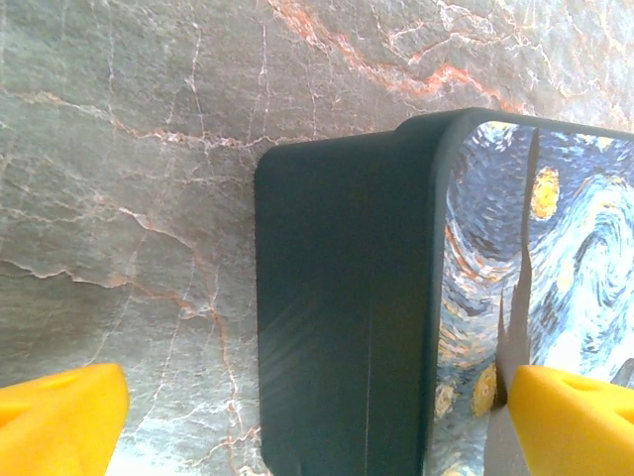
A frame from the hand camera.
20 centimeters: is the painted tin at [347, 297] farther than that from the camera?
No.
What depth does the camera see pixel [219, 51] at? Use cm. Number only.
12
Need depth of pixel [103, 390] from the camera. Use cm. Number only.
9
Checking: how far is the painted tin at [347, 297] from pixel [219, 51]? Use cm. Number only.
8
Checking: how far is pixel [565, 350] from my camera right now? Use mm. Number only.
109
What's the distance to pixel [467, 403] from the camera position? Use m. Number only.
0.08
